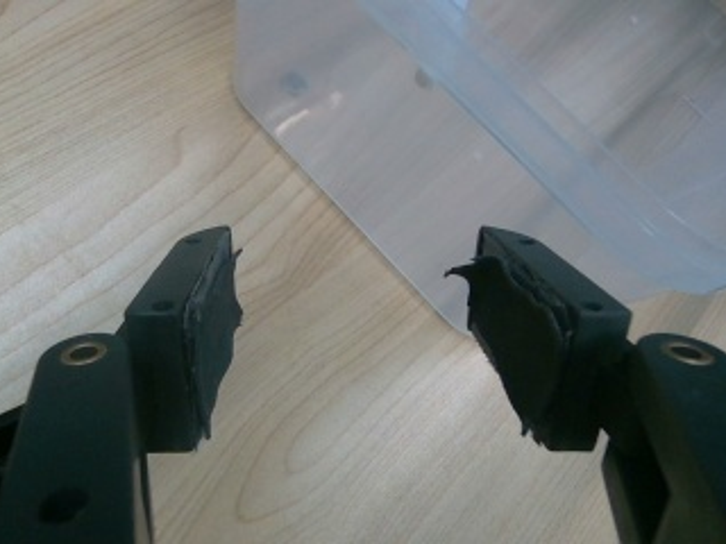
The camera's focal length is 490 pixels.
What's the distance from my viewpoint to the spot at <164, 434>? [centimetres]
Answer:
The spot at <164, 434> sits about 7.9 centimetres away.
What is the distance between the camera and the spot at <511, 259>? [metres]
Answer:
It's roughly 0.101 metres from the lens.
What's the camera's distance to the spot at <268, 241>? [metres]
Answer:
Somewhere near 0.194 metres.
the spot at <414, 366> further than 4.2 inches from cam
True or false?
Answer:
true
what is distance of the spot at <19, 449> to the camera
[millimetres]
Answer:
About 52 millimetres.
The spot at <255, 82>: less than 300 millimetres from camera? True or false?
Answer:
true
